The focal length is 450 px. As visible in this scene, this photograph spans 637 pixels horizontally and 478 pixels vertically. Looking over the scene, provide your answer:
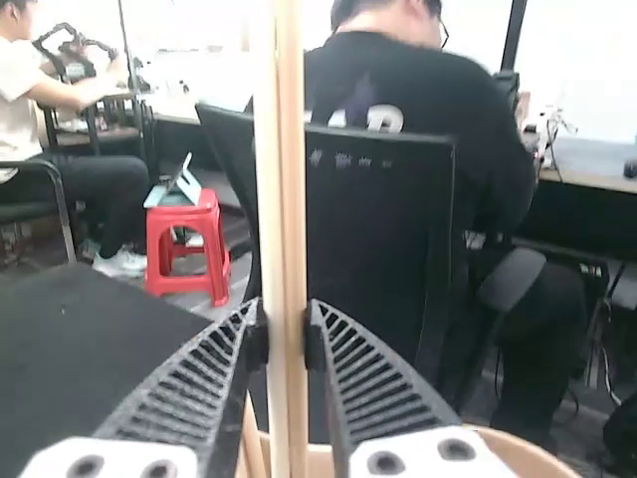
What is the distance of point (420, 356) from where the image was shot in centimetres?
62.3

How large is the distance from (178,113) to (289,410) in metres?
1.967

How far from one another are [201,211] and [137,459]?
4.881 ft

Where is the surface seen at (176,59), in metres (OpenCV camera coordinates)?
(-0.633, -0.802, 2.108)

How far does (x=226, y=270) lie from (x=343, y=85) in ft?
3.693

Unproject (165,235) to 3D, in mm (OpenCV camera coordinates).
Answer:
(-519, 13, 1594)

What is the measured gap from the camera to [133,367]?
0.414 m

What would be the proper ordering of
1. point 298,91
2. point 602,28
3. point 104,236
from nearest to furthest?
1. point 298,91
2. point 602,28
3. point 104,236

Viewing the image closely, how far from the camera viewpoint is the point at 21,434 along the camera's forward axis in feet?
1.142

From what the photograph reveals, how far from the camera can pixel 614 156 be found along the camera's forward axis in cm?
117.0

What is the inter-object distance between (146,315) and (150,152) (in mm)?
1608

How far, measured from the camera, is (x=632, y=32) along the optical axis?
53.97 inches

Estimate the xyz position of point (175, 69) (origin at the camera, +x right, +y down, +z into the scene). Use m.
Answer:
(-0.640, -0.758, 2.115)

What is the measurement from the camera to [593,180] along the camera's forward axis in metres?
1.025

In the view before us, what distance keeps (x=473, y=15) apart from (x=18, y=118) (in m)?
1.576

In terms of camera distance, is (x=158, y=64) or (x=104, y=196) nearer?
(x=104, y=196)

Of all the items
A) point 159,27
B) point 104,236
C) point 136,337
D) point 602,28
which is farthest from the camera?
point 159,27

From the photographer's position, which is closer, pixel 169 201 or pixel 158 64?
pixel 169 201

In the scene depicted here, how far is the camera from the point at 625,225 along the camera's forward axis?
1035mm

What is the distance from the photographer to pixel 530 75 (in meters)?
1.553

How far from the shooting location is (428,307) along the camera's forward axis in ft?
1.928

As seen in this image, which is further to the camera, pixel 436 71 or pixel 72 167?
pixel 72 167
